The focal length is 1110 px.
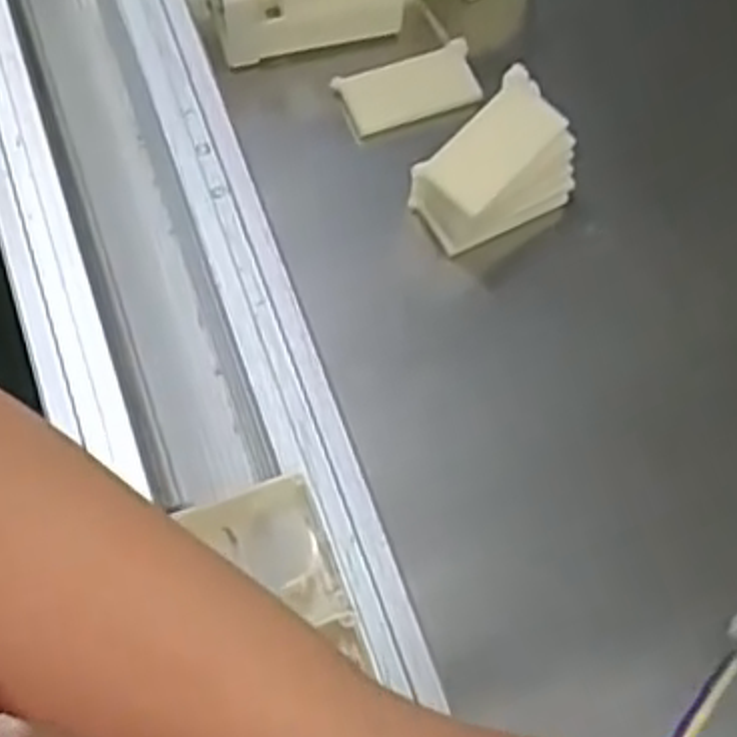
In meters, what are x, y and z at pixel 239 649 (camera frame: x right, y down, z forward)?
(-0.031, 0.068, 0.267)

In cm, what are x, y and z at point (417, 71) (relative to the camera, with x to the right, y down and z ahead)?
(2.7, -16.5, 62.4)

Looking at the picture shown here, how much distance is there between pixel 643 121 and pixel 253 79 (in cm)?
116.4

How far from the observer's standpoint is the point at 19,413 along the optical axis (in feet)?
1.018

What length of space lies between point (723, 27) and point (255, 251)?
132.2 cm

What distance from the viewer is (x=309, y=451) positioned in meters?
0.401

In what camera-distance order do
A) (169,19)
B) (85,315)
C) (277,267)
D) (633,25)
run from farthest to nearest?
(633,25), (85,315), (169,19), (277,267)

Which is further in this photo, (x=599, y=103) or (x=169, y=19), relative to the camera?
(x=599, y=103)

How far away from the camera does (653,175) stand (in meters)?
1.803

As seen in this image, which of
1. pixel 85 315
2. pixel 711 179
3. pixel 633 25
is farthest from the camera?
pixel 711 179

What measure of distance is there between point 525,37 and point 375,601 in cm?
116.1

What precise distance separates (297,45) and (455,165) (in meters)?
0.140

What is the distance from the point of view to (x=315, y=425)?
0.407 m

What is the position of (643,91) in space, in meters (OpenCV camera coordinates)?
(0.391, -0.395, 1.621)

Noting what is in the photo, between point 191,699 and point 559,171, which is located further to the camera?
point 559,171

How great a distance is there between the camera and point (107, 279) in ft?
1.950

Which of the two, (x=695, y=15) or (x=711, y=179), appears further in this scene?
(x=711, y=179)

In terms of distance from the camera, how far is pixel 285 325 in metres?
0.417

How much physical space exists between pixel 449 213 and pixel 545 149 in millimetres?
57

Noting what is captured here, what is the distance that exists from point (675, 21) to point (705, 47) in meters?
0.087

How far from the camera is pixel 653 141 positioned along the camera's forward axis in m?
1.722

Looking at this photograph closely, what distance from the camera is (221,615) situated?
0.884ft

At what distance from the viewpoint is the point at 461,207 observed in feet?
1.773
